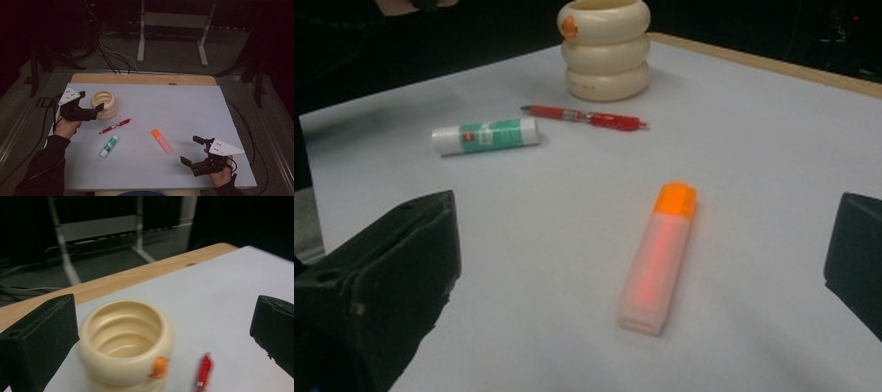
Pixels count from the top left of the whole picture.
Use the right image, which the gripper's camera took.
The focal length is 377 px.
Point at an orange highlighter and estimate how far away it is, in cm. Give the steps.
Pixel: (657, 256)
Edges: (638, 251), (682, 263)
Size in the image = sqrt((682 - 638)^2 + (263 - 251)^2) = 46 px
Actual size: about 2.7 cm
Depth = focal length * actual size / size in the image = 377 * 2.7 / 46 = 22.1 cm
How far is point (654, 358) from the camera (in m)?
0.183
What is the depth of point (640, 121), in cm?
37.6
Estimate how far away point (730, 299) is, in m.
0.206
